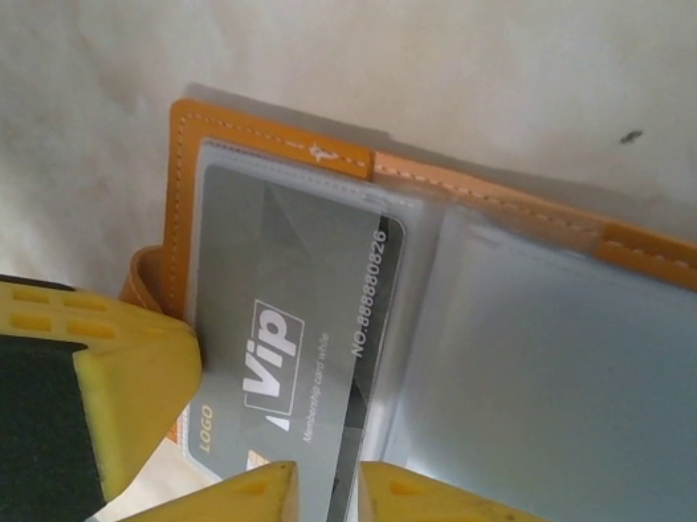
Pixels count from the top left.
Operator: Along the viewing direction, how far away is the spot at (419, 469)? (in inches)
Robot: The depth is 4.1 inches.
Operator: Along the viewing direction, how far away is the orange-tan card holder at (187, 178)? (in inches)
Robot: The depth is 5.2 inches.
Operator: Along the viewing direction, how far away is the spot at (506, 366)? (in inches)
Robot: The depth is 3.6 inches.
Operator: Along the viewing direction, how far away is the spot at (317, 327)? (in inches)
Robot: The depth is 4.4 inches.
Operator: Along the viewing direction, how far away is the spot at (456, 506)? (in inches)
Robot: The depth is 2.8 inches.
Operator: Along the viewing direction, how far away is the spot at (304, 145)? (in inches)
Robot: The depth is 4.4 inches.
